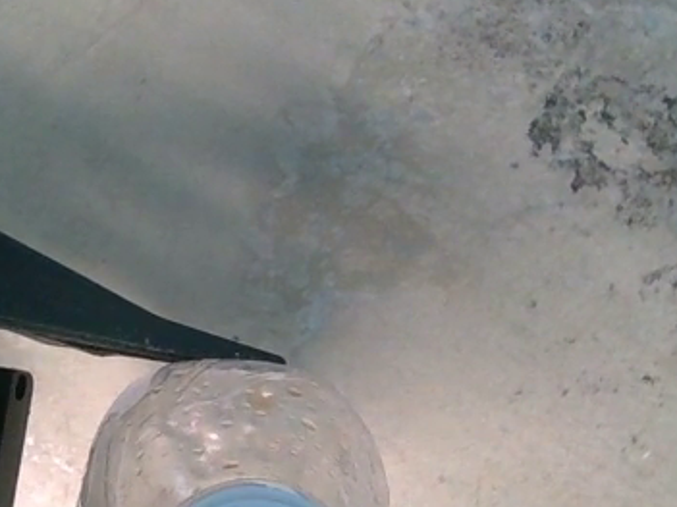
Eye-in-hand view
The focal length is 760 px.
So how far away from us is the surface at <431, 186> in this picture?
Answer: 36.4 cm, roughly.
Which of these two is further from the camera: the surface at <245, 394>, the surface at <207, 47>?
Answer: I think the surface at <207, 47>.
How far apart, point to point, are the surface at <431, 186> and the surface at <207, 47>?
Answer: Close to 12.5 cm.
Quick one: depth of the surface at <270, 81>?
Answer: I'd estimate 36.6 cm.
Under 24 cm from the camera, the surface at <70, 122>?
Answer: no
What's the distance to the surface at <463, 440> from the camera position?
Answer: Looks like 34.8 cm.
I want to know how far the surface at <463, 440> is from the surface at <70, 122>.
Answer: Estimated: 23.7 cm.
